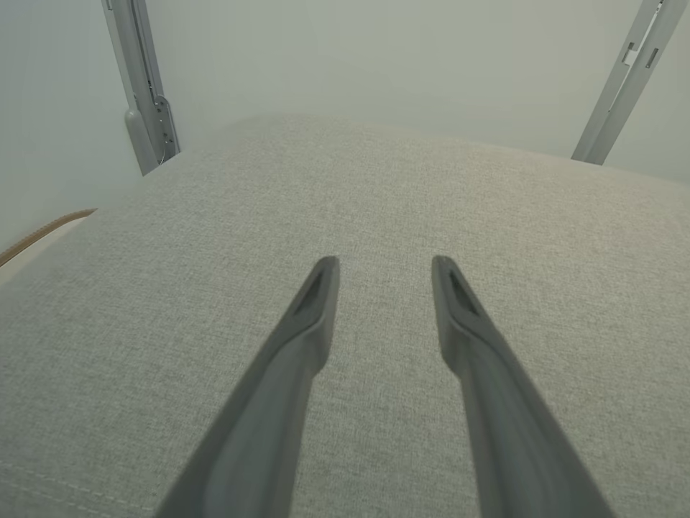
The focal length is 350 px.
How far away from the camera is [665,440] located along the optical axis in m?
0.171

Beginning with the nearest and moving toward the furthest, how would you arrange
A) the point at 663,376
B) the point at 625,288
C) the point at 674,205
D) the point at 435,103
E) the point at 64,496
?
the point at 64,496 → the point at 663,376 → the point at 625,288 → the point at 674,205 → the point at 435,103

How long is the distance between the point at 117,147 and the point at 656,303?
0.872 metres

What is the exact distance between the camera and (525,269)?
0.252 metres

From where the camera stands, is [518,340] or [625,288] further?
[625,288]

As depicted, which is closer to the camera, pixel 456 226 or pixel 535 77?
pixel 456 226

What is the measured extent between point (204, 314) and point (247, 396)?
16.6 centimetres

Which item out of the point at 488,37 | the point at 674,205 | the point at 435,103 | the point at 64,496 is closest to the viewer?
the point at 64,496

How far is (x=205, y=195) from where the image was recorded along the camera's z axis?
313 mm

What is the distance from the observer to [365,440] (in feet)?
0.579

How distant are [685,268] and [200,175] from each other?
0.440 metres

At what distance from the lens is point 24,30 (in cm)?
48.2

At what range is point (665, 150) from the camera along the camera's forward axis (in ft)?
2.156

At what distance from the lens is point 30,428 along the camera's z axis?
0.180m

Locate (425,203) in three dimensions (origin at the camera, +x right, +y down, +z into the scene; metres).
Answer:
(0.072, -0.050, 0.310)

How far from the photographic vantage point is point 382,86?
71.3 centimetres

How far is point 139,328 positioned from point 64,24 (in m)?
0.611

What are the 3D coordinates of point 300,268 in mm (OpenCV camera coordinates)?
(-31, 7, 246)

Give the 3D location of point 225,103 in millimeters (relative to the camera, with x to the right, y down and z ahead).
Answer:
(-274, -356, 810)

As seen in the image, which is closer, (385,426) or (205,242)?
(385,426)

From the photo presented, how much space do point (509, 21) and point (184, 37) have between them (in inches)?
25.73

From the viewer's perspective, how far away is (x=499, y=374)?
7.2cm

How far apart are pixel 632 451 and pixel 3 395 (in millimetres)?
333
